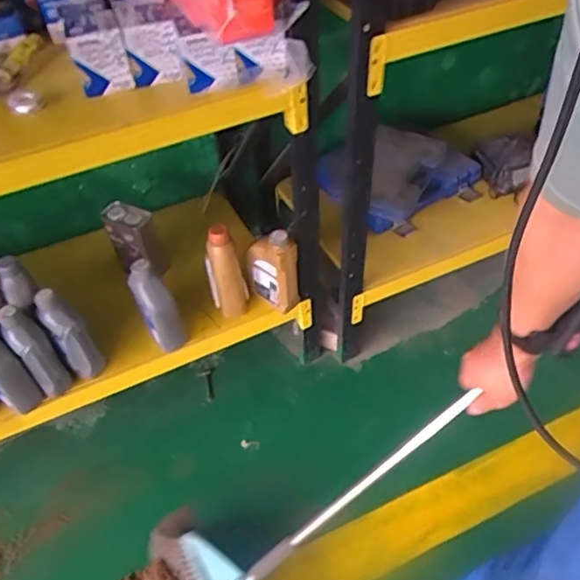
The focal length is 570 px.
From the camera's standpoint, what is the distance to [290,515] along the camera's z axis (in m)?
1.211

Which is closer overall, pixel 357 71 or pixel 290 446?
pixel 357 71

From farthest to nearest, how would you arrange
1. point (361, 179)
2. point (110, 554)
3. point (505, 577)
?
point (110, 554) > point (361, 179) > point (505, 577)

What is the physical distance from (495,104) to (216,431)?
4.254 feet

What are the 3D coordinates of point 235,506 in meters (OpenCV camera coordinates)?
(-0.117, 0.468, 1.218)

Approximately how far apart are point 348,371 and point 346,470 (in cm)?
25.9

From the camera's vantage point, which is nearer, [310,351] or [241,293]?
[241,293]

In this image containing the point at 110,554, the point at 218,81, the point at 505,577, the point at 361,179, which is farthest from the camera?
the point at 110,554

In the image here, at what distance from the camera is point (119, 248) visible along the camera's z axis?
130.2cm

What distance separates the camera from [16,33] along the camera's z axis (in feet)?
3.230

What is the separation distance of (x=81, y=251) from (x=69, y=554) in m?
0.724

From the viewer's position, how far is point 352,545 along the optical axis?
1165mm

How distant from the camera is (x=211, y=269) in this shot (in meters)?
1.183

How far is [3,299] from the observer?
113.0cm

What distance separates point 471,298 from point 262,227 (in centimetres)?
63.5

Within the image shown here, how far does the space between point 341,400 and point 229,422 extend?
284mm

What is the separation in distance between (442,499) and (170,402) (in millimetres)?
691

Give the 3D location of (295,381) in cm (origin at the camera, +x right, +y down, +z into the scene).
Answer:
(1.4, 23.7, 145.5)

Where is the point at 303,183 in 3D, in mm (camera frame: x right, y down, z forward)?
(26, -201, 1074)

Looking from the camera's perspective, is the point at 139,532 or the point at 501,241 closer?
the point at 139,532

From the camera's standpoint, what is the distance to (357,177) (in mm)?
1066

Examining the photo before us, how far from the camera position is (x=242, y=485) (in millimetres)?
1260

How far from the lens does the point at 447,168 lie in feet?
4.899
